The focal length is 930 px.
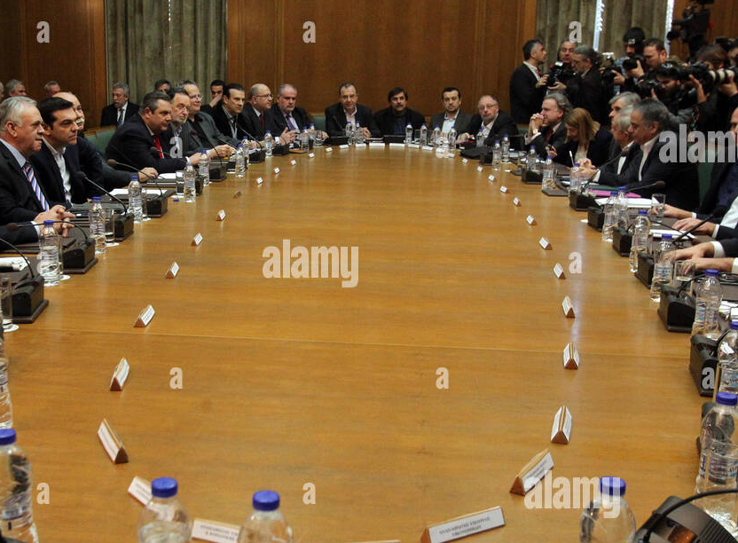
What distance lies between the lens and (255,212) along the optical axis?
168 inches

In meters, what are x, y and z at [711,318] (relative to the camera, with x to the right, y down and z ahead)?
(0.92, 0.13, 2.55)

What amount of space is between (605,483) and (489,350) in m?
1.07

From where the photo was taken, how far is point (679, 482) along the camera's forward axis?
1.66 m

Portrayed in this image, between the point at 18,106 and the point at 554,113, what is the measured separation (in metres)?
4.38

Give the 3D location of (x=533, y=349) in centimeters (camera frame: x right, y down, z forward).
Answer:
(42, 20, 239)

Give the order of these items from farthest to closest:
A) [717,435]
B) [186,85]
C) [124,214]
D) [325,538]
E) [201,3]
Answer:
1. [201,3]
2. [186,85]
3. [124,214]
4. [717,435]
5. [325,538]

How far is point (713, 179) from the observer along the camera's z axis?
189 inches

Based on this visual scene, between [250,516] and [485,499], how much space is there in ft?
1.35

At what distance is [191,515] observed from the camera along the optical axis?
1457 mm

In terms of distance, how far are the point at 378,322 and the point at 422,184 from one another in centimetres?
295

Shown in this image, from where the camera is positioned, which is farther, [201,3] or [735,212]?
[201,3]

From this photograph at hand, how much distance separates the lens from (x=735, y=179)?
15.2 ft

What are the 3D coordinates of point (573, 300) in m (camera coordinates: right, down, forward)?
(0.63, 0.09, 2.90)

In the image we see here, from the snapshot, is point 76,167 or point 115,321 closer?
point 115,321

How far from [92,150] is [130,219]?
1.81 metres

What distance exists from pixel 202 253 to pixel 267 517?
7.26 feet

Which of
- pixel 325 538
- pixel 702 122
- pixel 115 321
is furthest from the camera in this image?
pixel 702 122

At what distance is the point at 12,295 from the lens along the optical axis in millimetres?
2432

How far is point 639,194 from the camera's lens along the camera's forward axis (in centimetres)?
531

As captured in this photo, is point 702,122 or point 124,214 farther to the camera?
point 702,122

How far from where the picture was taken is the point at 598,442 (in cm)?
182

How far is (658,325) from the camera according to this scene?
2.65 meters
